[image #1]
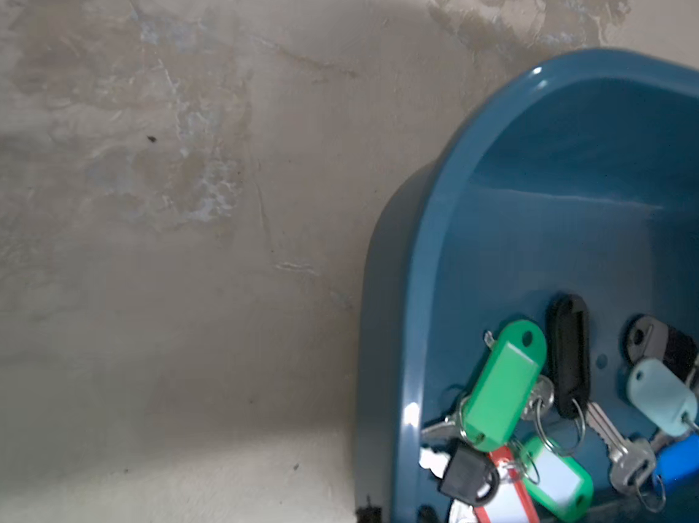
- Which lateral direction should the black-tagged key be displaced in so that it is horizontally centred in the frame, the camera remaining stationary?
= left
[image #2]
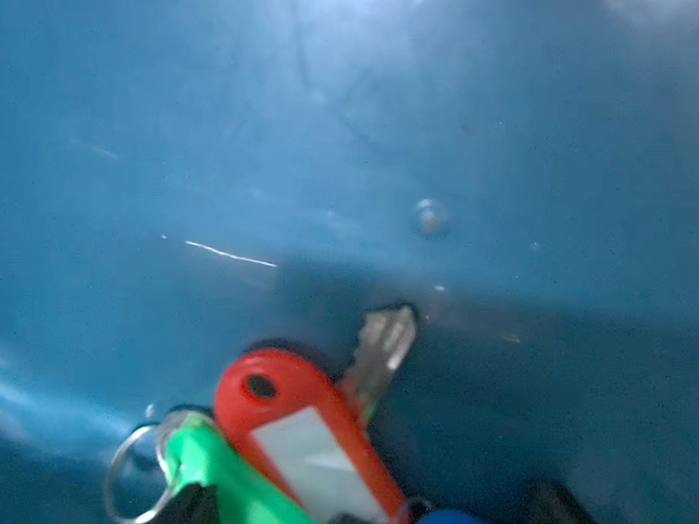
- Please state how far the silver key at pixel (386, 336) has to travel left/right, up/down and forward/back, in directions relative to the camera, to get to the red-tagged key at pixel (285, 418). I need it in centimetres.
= 1.8 to the left / 1.5 down / 0.7 forward
